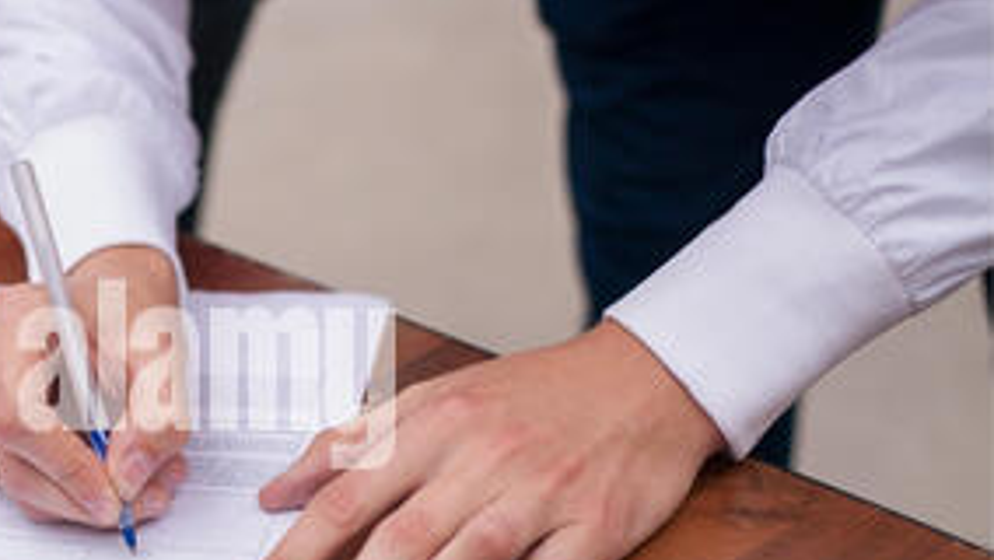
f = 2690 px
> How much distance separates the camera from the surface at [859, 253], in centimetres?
Around 94.5 cm.
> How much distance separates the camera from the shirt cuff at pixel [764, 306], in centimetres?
Around 95.3 cm.
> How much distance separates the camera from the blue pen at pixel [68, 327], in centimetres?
Around 96.4 cm.
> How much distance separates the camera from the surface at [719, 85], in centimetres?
Around 127.7 cm.
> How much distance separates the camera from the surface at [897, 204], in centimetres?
Around 93.9 cm.
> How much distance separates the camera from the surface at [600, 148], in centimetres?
Around 135.7 cm.
